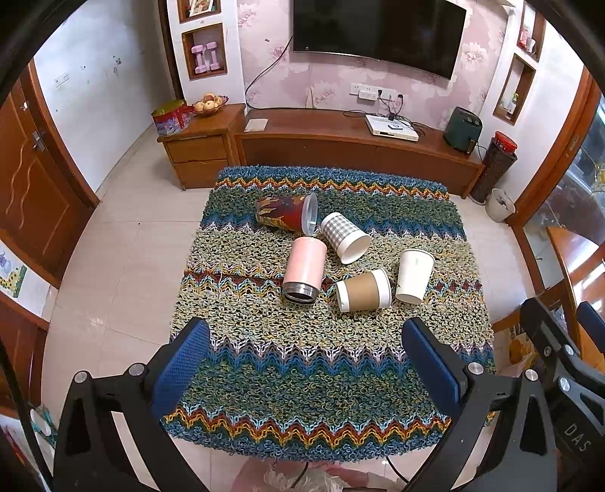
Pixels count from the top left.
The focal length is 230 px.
[request] How much is the distance from pixel (314,326) to pixel (360,139)? Use cm.
[reply] roughly 122.7cm
[request] Guess how far pixel (469,201) is from the lens. Use cm.
[reply] roughly 154.3cm
[request] Pixel (361,307) or pixel (398,100), which one's closer?
[reply] pixel (361,307)
[request] Tell me how far into the scene pixel (360,139) sits, measured from the camera. Use cm.
[reply] roughly 125.4cm
[request] How far are pixel (361,307) and pixel (406,420) from each other? Use cm.
[reply] roughly 22.9cm
[request] Determine the distance from pixel (256,341) to pixel (469,201). Use cm.
[reply] roughly 195.6cm
